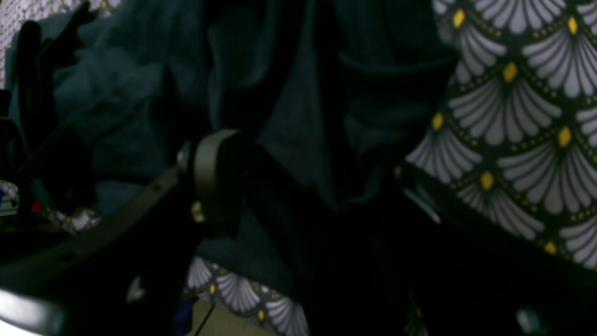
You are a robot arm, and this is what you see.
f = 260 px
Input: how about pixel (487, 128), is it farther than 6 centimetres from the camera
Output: Yep.
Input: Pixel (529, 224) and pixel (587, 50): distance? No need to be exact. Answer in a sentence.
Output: In the real scene, pixel (529, 224) and pixel (587, 50) are separated by 6 centimetres, point to point.
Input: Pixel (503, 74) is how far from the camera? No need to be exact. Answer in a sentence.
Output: The z-distance from the camera to pixel (503, 74) is 9 centimetres.
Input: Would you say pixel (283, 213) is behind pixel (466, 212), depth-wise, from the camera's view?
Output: Yep.
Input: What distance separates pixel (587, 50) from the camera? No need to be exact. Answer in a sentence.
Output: Pixel (587, 50) is at a depth of 8 centimetres.
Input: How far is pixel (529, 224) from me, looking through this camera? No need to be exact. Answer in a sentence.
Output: From the lens, pixel (529, 224) is about 9 centimetres away.
